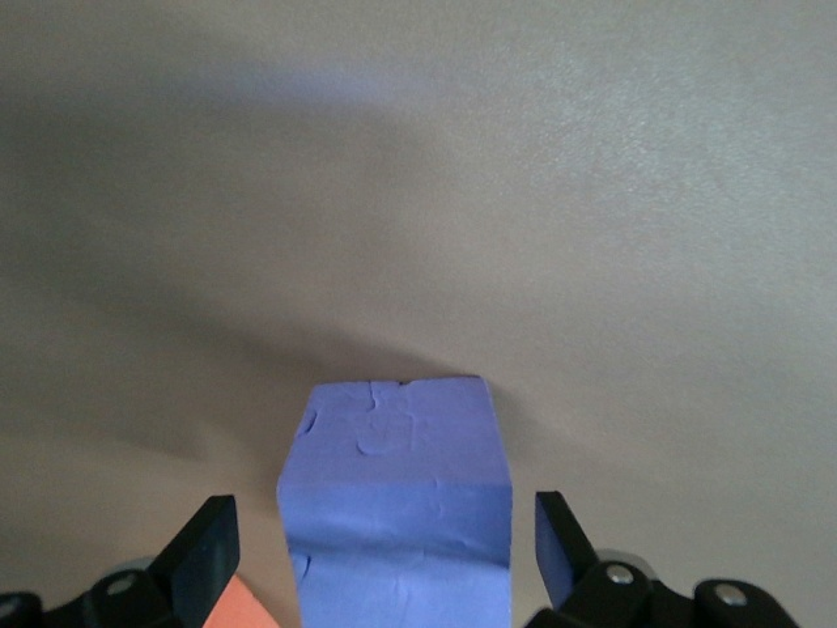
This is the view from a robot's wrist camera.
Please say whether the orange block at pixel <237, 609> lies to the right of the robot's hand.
Nope.
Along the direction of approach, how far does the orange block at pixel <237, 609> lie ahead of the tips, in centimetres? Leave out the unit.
3.2
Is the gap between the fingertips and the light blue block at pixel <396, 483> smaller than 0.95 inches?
Nope.
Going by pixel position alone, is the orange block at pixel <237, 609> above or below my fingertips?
Below.
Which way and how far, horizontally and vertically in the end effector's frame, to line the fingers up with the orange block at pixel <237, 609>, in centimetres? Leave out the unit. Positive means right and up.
[-6.3, -6.3]
